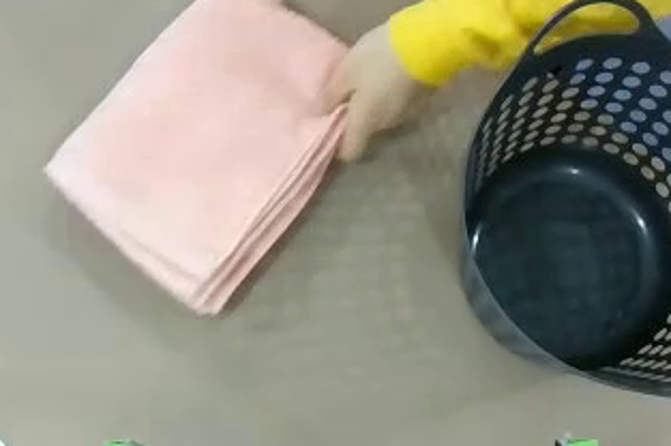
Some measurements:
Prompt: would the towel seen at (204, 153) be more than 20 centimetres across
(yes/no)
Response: Yes

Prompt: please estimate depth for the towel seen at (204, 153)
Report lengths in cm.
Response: Depth: 64.3 centimetres.

